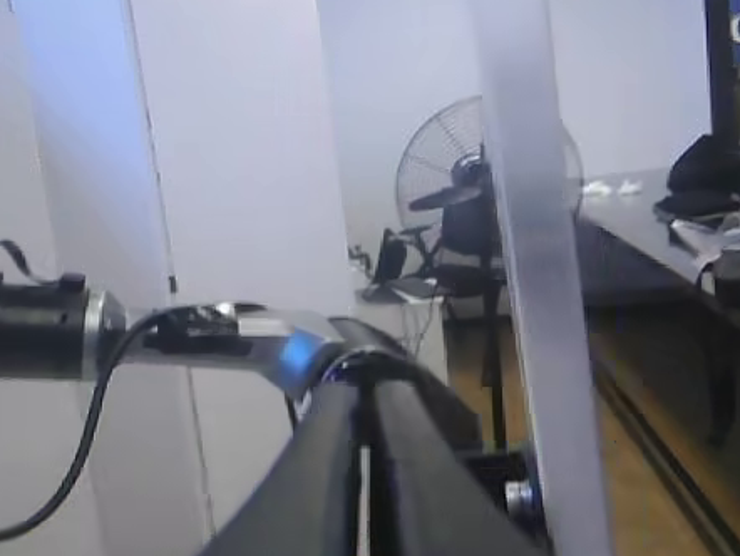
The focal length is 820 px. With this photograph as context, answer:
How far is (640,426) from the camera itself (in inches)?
114.41

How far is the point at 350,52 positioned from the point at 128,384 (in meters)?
1.636

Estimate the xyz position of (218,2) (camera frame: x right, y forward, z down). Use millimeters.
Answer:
(-310, 1648, -563)

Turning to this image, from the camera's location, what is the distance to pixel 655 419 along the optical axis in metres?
2.934

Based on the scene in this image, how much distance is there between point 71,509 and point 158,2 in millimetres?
1242

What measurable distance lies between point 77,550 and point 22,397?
1.381ft

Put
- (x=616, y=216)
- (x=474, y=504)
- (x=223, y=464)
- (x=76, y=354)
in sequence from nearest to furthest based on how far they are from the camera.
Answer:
(x=474, y=504) → (x=76, y=354) → (x=223, y=464) → (x=616, y=216)

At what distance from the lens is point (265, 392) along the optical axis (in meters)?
1.854

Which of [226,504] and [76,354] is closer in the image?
[76,354]

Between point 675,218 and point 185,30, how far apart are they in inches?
62.69

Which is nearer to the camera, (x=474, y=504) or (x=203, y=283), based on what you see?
(x=474, y=504)

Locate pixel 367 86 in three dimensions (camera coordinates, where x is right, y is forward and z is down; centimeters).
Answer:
(-0.9, 307.4, -72.5)

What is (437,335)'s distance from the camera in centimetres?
288.5

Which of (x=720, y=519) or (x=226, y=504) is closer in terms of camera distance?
(x=226, y=504)

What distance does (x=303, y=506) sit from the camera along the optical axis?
0.282 feet

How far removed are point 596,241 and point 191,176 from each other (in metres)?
2.532

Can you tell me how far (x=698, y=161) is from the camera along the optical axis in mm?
3053

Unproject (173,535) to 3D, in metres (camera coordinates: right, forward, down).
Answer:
(-0.459, 1.959, 0.596)

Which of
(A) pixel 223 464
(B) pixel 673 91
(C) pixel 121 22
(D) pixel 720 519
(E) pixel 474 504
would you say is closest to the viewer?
(E) pixel 474 504

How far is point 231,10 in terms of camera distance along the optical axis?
5.438 ft

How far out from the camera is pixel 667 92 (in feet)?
10.706

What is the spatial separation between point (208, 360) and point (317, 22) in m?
1.348

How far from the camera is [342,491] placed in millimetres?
89
